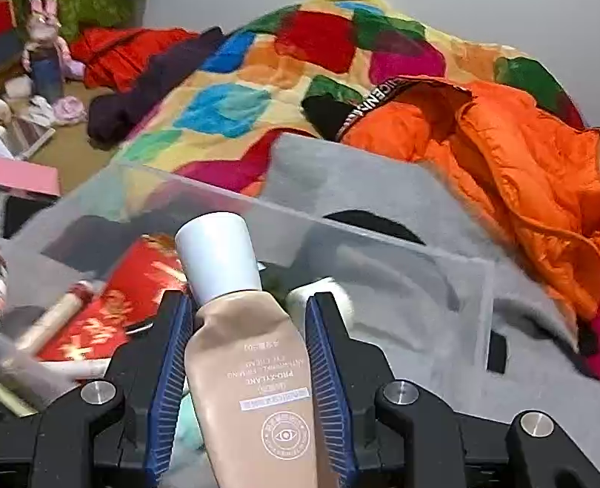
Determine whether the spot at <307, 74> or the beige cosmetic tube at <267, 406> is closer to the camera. the beige cosmetic tube at <267, 406>
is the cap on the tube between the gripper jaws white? Yes, the tube has a white cap.
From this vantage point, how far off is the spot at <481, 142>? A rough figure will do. about 45 cm
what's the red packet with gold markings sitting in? a clear plastic bin
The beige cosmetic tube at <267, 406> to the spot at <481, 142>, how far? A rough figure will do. about 43 cm
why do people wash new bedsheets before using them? to remove factory residue and soften them
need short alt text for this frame Gripper holding a beige tube over a clear bin
